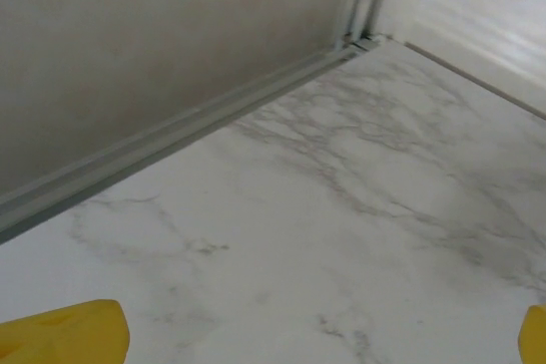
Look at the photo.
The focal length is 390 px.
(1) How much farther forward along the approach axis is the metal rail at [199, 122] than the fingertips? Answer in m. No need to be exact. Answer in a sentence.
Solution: It's 0.21 metres.
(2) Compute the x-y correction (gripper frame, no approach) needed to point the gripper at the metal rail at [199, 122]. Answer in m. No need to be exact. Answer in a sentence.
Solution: It's 0.09 metres to the left and 0.02 metres down.
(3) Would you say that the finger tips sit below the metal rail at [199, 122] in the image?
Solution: Yes.
